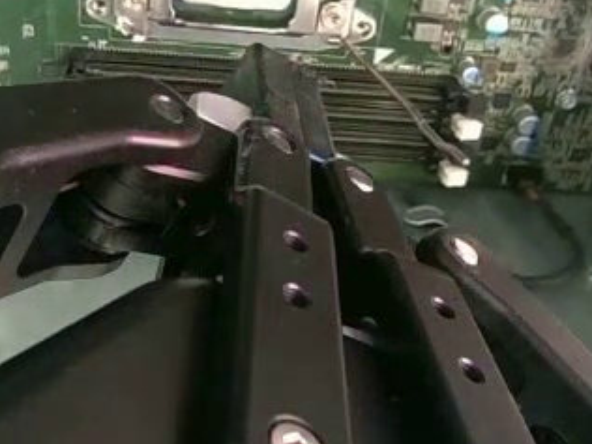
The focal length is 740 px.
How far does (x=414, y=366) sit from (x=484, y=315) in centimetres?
2.9

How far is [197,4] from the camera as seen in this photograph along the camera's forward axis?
0.823ft

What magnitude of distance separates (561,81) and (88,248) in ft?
0.75

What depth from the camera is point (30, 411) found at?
0.210ft

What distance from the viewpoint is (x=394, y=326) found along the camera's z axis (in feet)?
0.32

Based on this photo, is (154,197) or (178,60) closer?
(154,197)

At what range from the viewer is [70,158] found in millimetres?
92

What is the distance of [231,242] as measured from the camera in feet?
0.30

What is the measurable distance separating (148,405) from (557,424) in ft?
0.20

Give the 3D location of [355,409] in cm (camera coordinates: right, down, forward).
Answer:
(0.6, 2.0, 8.5)

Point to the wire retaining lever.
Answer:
[401,96]

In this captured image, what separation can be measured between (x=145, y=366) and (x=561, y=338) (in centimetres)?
6.7

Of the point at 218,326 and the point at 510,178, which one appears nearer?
the point at 218,326

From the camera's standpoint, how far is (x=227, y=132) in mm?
125

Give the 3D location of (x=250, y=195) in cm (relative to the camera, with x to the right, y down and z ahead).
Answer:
(-0.6, -0.4, 10.0)

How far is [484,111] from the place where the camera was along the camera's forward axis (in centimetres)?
27.0

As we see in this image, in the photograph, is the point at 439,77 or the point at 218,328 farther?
the point at 439,77

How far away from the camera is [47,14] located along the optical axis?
25.2 centimetres
